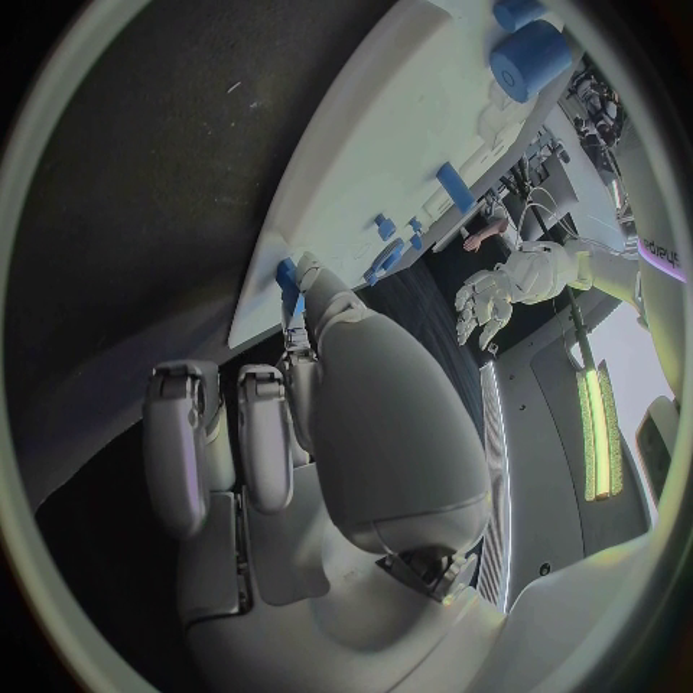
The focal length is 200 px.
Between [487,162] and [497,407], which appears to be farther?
[497,407]

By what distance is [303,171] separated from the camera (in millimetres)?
70

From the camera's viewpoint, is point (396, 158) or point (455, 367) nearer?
point (396, 158)

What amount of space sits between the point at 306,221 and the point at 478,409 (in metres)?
2.40

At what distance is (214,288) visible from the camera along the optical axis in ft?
0.33

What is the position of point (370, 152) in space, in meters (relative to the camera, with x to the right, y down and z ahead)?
(0.013, -0.068, 0.068)

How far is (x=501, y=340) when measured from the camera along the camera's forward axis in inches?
92.70

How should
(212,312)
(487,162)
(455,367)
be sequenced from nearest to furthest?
(212,312) < (487,162) < (455,367)

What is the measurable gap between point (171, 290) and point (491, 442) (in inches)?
88.33

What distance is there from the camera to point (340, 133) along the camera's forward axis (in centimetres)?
5.7

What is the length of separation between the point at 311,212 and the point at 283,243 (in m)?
0.03

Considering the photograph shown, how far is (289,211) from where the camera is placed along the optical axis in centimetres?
8.1

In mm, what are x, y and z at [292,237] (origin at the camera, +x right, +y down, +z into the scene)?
(-23, -41, 85)

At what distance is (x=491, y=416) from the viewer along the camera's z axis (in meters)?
1.74

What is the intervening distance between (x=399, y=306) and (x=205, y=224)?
4.210 ft

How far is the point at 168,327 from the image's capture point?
0.09 metres

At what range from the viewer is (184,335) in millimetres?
106
